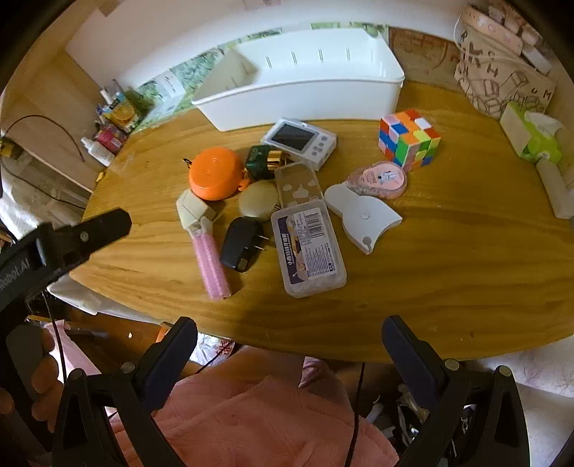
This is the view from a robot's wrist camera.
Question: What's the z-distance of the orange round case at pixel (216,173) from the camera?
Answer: I'd estimate 243 millimeters.

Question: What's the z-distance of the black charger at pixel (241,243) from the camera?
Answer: I'd estimate 227 millimeters.

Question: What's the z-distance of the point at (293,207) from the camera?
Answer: I'd estimate 212 millimeters.

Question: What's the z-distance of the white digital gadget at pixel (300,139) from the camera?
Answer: I'd estimate 243 millimeters.

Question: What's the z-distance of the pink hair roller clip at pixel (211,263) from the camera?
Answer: I'd estimate 236 millimeters.

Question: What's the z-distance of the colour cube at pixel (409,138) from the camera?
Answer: I'd estimate 178 millimeters.

